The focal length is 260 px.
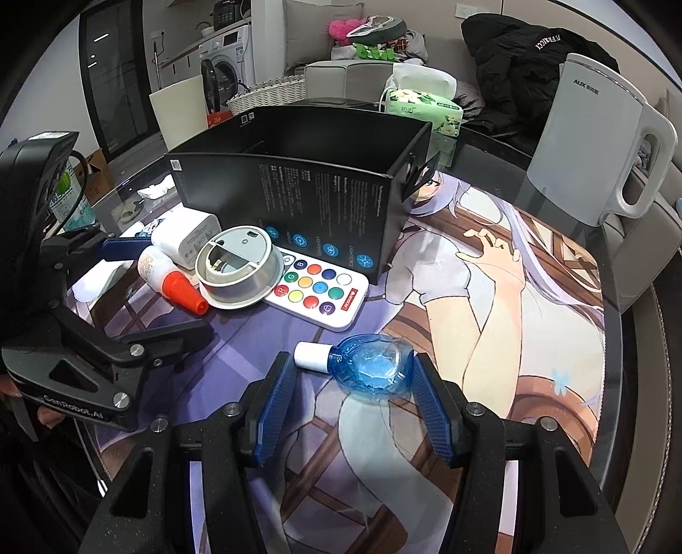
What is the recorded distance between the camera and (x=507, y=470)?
0.304 feet

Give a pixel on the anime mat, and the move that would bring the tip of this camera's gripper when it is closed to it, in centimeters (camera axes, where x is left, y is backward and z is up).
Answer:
(511, 298), offset (-10.9, -2.9, 3.4)

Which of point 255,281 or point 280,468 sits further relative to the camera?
point 255,281

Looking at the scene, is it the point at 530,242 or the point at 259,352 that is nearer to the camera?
the point at 259,352

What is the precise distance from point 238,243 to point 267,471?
127 mm

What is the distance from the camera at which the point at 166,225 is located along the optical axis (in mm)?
156

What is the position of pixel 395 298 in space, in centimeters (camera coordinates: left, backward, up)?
(-2.5, -15.6, -0.2)

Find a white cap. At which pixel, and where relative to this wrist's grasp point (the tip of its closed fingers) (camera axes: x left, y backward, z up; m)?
(313, 357), offset (0.020, 0.012, 0.008)

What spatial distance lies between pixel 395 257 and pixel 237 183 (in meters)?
0.115

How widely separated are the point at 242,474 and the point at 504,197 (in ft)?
1.047

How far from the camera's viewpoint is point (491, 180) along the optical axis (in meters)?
0.269

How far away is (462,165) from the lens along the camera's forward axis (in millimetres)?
286

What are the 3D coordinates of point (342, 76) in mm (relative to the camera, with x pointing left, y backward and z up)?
(37, -623, 710)

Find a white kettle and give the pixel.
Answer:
(597,144)

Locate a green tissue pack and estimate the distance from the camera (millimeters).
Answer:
(421, 106), 314 millimeters

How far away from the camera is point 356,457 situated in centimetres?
10.3

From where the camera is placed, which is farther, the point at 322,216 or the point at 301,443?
the point at 322,216

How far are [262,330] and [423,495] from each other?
120 millimetres

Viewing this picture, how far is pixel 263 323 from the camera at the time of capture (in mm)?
143

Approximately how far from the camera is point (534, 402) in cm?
11.4

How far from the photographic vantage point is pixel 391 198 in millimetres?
114
